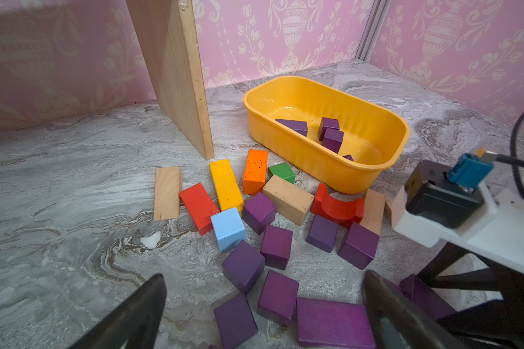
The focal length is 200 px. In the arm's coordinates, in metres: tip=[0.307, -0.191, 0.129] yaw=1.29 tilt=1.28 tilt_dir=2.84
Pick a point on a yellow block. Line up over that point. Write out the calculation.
Yellow block: pixel (230, 198)
Where the gripper would land: (255, 329)
Offset right in the image ≈ -0.036 m
Offset up in the image ≈ 0.126 m
Image right, in the arm's axes = (cos(yaw), sin(yaw)) = (cos(1.29), sin(1.29)) = (0.277, 0.961)
Image up, in the arm's axes = (-sin(yaw), cos(yaw)) = (-0.961, 0.277)
Move = offset right × image right + offset up × image up = -0.036 × (0.277, 0.961) + 0.126 × (-0.961, 0.277) = (-0.131, 0.000) m
New position = tip + move = (0.307, -0.191) + (-0.131, 0.000) = (0.176, -0.191) m
Distance to move = √((-0.131)² + 0.000²) = 0.131 m
Lined up to begin with (within 0.02 m)? 0.131 ≥ 0.02, so no
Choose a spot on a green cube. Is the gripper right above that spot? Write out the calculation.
Green cube: pixel (281, 170)
Where the gripper would land: (255, 329)
Offset right in the image ≈ 0.033 m
Offset up in the image ≈ 0.177 m
Image right, in the arm's axes = (cos(yaw), sin(yaw)) = (cos(1.29), sin(1.29)) = (0.277, 0.961)
Image up, in the arm's axes = (-sin(yaw), cos(yaw)) = (-0.961, 0.277)
Move = offset right × image right + offset up × image up = 0.033 × (0.277, 0.961) + 0.177 × (-0.961, 0.277) = (-0.161, 0.081) m
New position = tip + move = (0.307, -0.191) + (-0.161, 0.081) = (0.146, -0.110) m
Distance to move = √((-0.161)² + 0.081²) = 0.180 m
Lined up (within 0.02 m)? 0.180 ≥ 0.02, so no
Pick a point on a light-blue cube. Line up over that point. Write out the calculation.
Light-blue cube: pixel (226, 220)
Where the gripper would land: (255, 329)
Offset right in the image ≈ -0.034 m
Offset up in the image ≈ 0.087 m
Image right, in the arm's axes = (cos(yaw), sin(yaw)) = (cos(1.29), sin(1.29)) = (0.277, 0.961)
Image up, in the arm's axes = (-sin(yaw), cos(yaw)) = (-0.961, 0.277)
Move = offset right × image right + offset up × image up = -0.034 × (0.277, 0.961) + 0.087 × (-0.961, 0.277) = (-0.093, -0.009) m
New position = tip + move = (0.307, -0.191) + (-0.093, -0.009) = (0.214, -0.200) m
Distance to move = √((-0.093)² + (-0.009)²) = 0.093 m
Lined up to begin with (within 0.02 m)? 0.093 ≥ 0.02, so no
